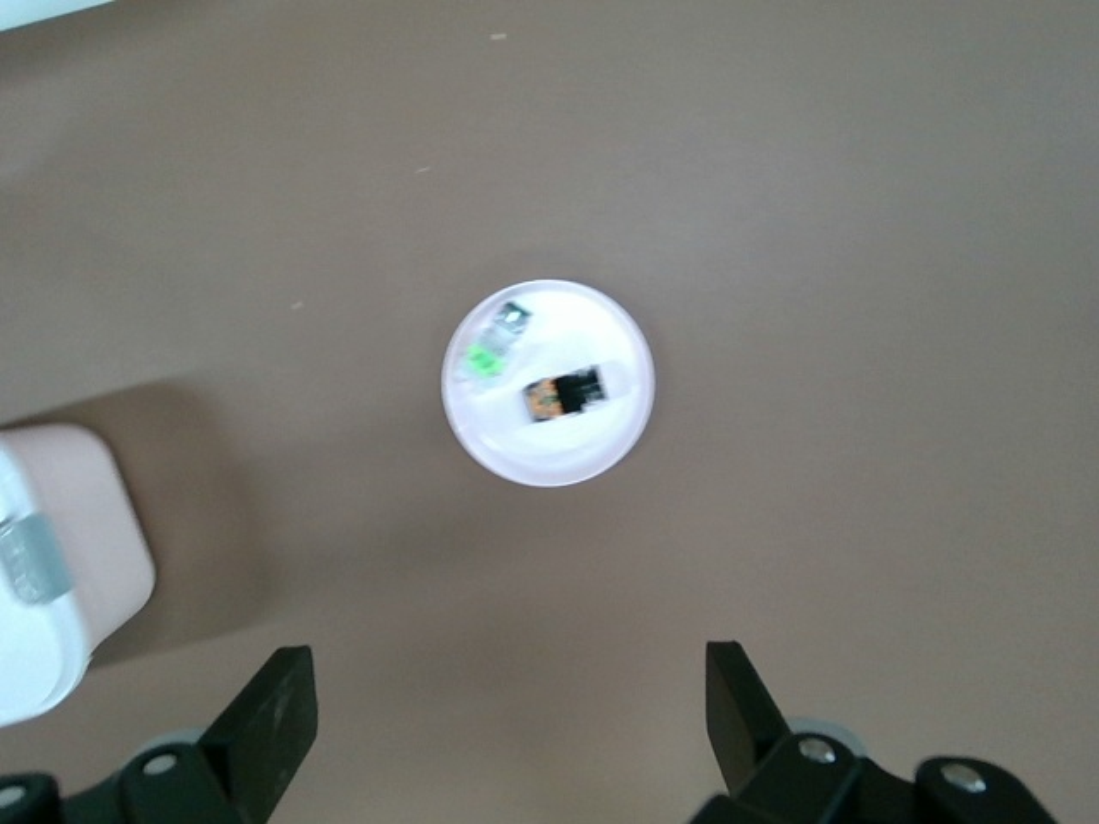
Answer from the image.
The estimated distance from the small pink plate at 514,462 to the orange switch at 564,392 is 0.080 metres.
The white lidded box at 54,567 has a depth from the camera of 0.495 metres.
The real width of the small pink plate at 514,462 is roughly 0.191 metres.
